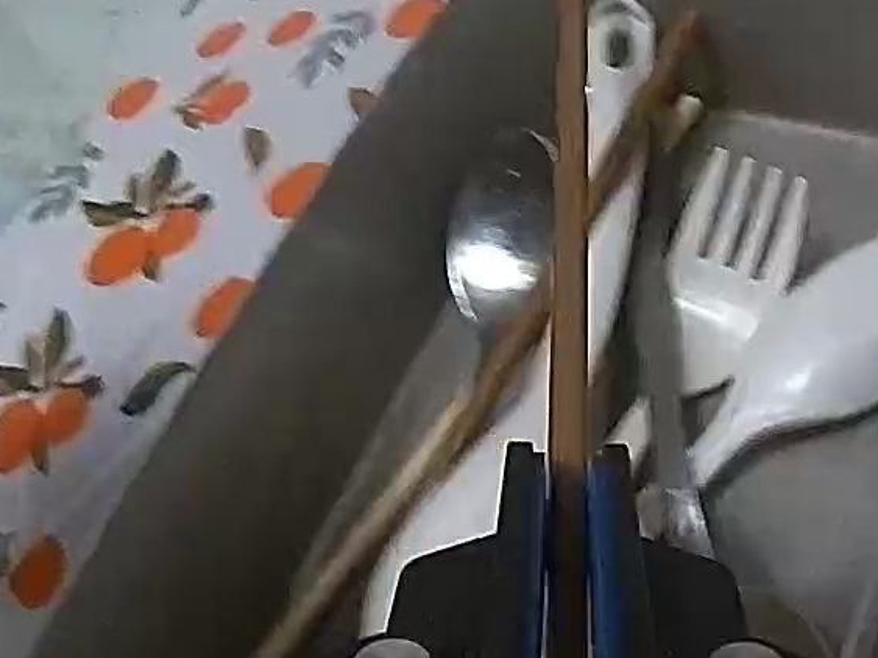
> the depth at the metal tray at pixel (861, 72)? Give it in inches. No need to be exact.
Roughly 8 inches.
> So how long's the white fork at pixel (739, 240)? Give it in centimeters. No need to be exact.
Roughly 5 centimeters.
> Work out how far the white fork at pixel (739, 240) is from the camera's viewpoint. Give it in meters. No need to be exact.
Roughly 0.19 meters.
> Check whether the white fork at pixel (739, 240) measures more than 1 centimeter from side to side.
Yes.
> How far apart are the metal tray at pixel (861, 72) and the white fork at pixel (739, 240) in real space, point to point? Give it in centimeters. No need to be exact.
Roughly 5 centimeters.
